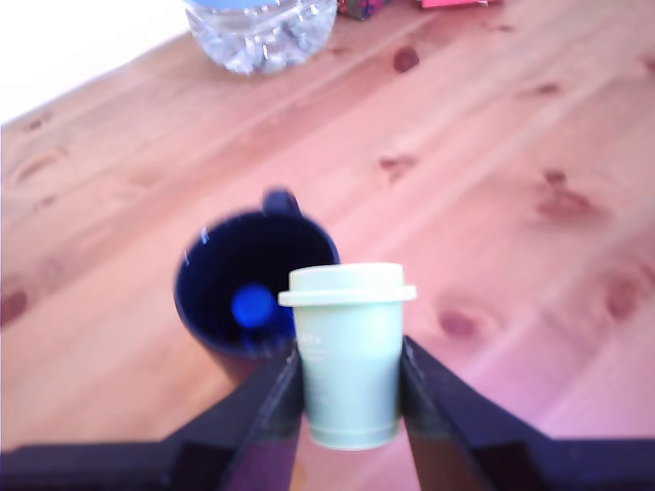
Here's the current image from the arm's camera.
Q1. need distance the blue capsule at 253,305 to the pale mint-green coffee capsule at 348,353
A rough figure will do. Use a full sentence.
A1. The distance separating the blue capsule at 253,305 and the pale mint-green coffee capsule at 348,353 is roughly 166 mm.

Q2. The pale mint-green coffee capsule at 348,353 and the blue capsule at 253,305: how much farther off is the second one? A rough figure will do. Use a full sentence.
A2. Seen from the camera, the blue capsule at 253,305 lies further off than the pale mint-green coffee capsule at 348,353 by about 159 mm.

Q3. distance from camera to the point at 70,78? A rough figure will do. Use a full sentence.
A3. The camera sees the point at 70,78 at a depth of 489 mm.

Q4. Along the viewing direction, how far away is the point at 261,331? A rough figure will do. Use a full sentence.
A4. The camera sees the point at 261,331 at a depth of 265 mm.

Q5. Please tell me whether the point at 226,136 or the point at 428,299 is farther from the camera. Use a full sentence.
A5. Comparing how far the point at 226,136 and the point at 428,299 are from the camera, the farther is the point at 226,136.

